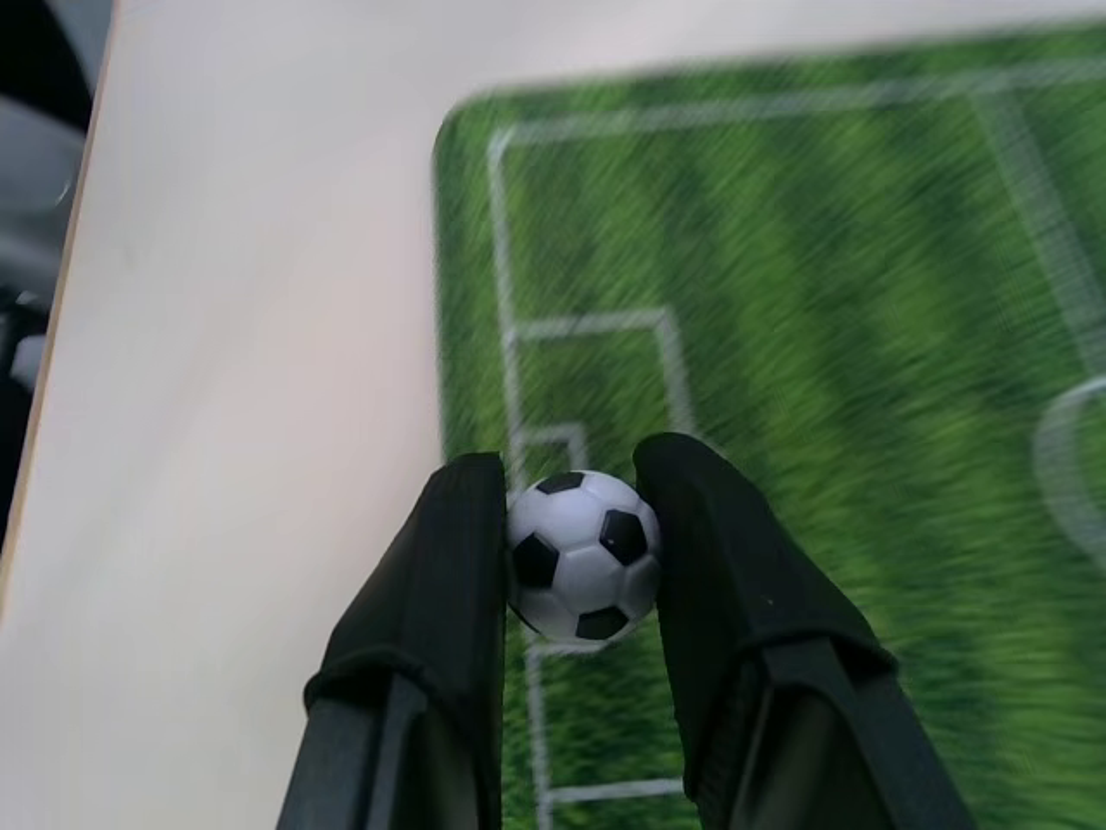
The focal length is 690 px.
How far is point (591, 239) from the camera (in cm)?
13.4
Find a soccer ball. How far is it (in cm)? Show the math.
Pixel: (583, 554)
Edge pixels: (584, 471), (584, 649)
Size in the image = 649 − 471 = 178 px
Physical size ≈ 2.2 cm
Depth = focal length × physical size / size in the image = 690 × 2.2 / 178 = 8.5 cm
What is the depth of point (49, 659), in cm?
11.4
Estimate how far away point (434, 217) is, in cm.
14.0
